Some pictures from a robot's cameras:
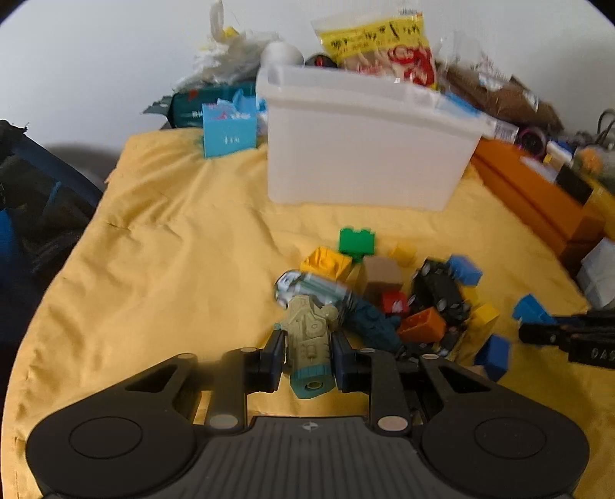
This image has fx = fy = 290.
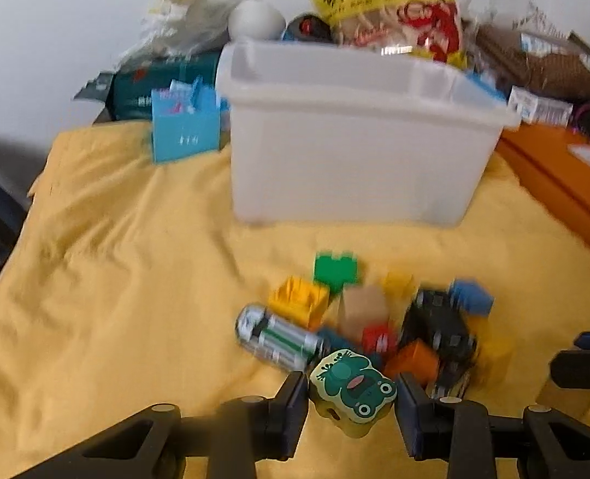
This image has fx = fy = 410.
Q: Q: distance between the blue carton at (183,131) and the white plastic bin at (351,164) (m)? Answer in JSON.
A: {"value_m": 0.213}
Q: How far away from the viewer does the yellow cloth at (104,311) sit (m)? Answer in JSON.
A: {"value_m": 0.266}
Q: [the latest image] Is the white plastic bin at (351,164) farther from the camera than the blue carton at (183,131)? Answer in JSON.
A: {"value": false}
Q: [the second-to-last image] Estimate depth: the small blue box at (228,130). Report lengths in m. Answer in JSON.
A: {"value_m": 0.365}
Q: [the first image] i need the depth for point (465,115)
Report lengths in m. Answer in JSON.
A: {"value_m": 0.289}
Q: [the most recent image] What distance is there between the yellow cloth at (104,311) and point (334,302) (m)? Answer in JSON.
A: {"value_m": 0.167}
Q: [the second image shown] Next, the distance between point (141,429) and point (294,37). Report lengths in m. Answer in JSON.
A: {"value_m": 0.635}
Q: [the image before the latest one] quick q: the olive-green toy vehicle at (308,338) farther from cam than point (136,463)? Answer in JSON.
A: {"value": true}
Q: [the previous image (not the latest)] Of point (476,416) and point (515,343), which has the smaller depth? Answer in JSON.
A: {"value": "point (476,416)"}
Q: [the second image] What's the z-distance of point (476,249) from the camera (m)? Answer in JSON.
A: {"value_m": 0.366}
